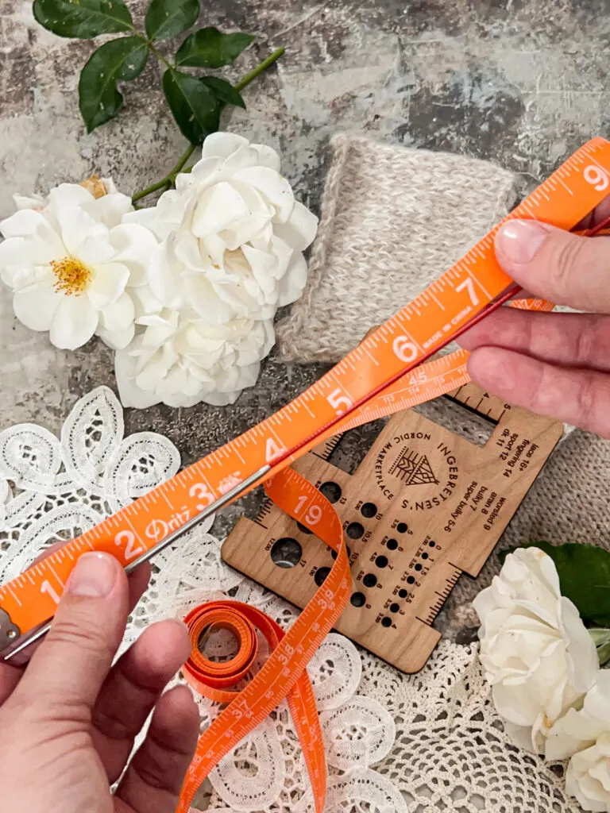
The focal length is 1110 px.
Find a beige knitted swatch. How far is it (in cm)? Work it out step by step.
Pixel: (386, 238)
Edge pixels: (279, 357), (461, 157)
Apparent size = √((461 - 279)² + (357 - 157)²) = 270 px
Real size ≈ 11.1 cm
Distance = focal length × real size / apparent size = 1110 × 11.1 / 270 = 45.6 cm
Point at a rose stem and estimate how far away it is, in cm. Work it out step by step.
Pixel: (192, 147)
Edge pixels: (135, 202), (279, 48)
Apparent size = √((279 - 135)² + (202 - 48)²) = 211 px
Real size ≈ 8.3 cm
Distance = focal length × real size / apparent size = 1110 × 8.3 / 211 = 43.7 cm
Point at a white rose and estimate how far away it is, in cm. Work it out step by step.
Pixel: (534, 647)
Edge pixels: (520, 548), (543, 751)
Apparent size = √((543 - 520)² + (751 - 548)²) = 204 px
Real size ≈ 7.1 cm
Distance = focal length × real size / apparent size = 1110 × 7.1 / 204 = 38.6 cm
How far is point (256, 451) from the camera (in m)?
0.37
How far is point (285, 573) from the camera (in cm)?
43.1
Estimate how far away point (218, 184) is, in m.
0.38
